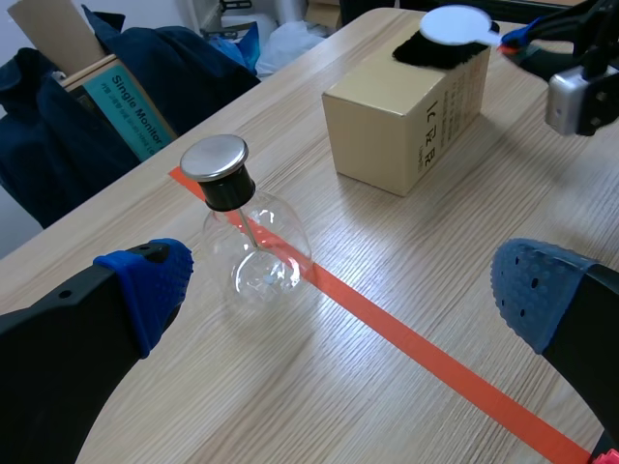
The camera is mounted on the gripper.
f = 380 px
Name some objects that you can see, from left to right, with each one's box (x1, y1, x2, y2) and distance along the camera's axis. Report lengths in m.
- dark blue jacket: [0, 9, 258, 227]; 0.535 m
- beige cardboard box: [62, 55, 176, 161]; 0.549 m
- orange tape strip: [169, 167, 590, 464]; 0.254 m
- round glass bottle: [181, 135, 311, 310]; 0.318 m
- blue plastic bag: [209, 23, 260, 75]; 1.973 m
- white plastic bag: [255, 21, 324, 78]; 1.912 m
- beige cardboard box: [322, 19, 489, 196]; 0.344 m

